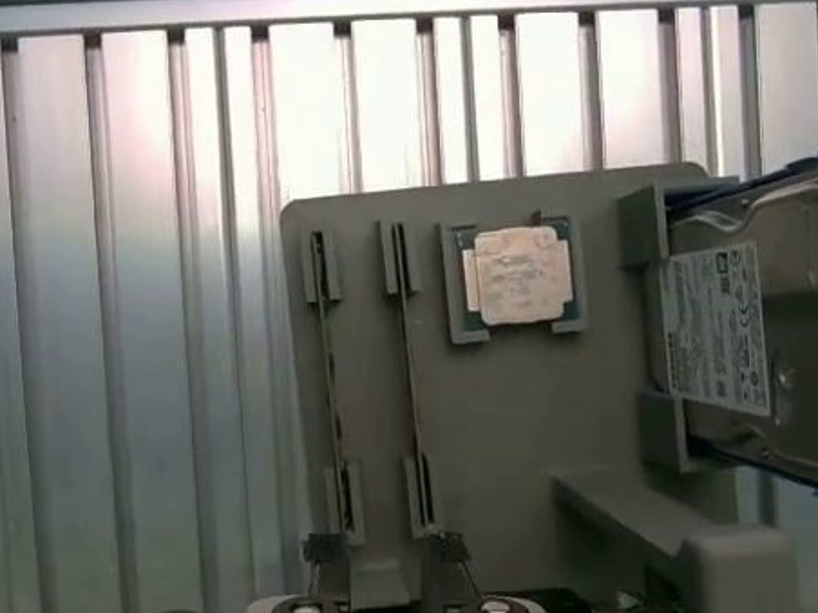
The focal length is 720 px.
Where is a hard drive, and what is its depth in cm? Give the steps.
Pixel: (795, 353)
Edge pixels: (789, 176), (789, 474)
Apparent span = 474 - 176 = 298 px
True span ≈ 10.1 cm
Distance = focal length · true span / apparent span = 720 · 10.1 / 298 = 24.4 cm
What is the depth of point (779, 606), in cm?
20.7
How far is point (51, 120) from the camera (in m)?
0.34
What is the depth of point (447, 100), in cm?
34.4
